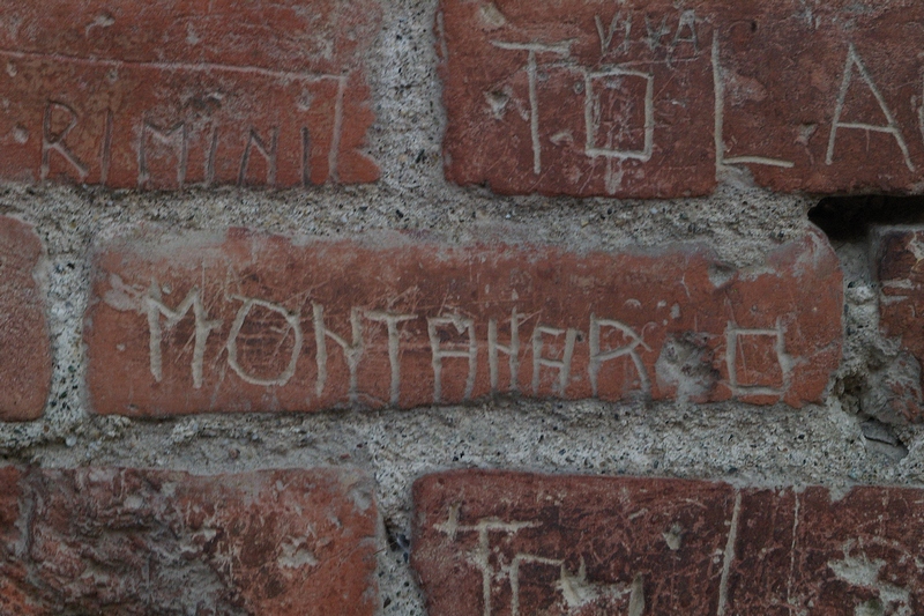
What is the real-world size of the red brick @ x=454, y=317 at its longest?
~0.255 meters
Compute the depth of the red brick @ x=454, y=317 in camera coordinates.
~0.464 meters
